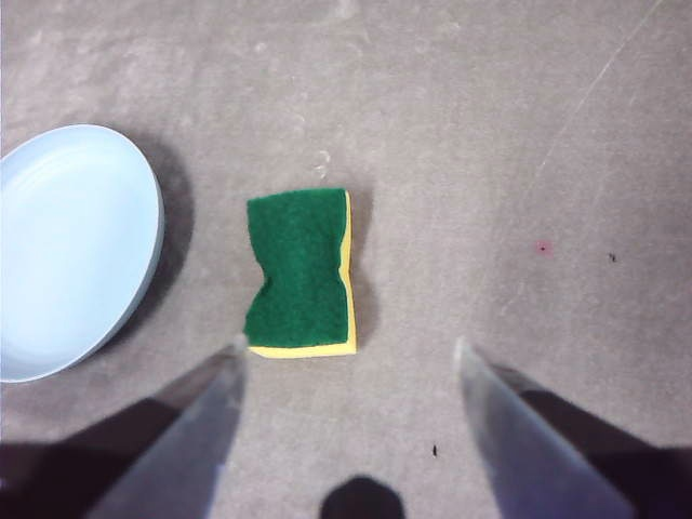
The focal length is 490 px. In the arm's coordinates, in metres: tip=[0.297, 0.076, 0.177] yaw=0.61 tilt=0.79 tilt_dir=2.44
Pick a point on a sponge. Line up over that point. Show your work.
Sponge: at (301, 316)
Spot straight below the gripper: (422, 408)
Offset right in the image ≈ -0.065 m
Offset up in the image ≈ 0.049 m
Image right, in the arm's axes = (cos(yaw), sin(yaw)) = (cos(0.61), sin(0.61)) = (0.820, 0.573)
Image up, in the arm's axes = (-sin(yaw), cos(yaw)) = (-0.573, 0.820)
Move = offset right × image right + offset up × image up = -0.065 × (0.820, 0.573) + 0.049 × (-0.573, 0.820) = (-0.081, 0.003) m
Target = tip + move = (0.297, 0.076) + (-0.081, 0.003) = (0.216, 0.079) m
Distance to move = √((-0.081)² + 0.003²) = 0.081 m
Already lined up (within 0.02 m)? 0.081 ≥ 0.02, so no
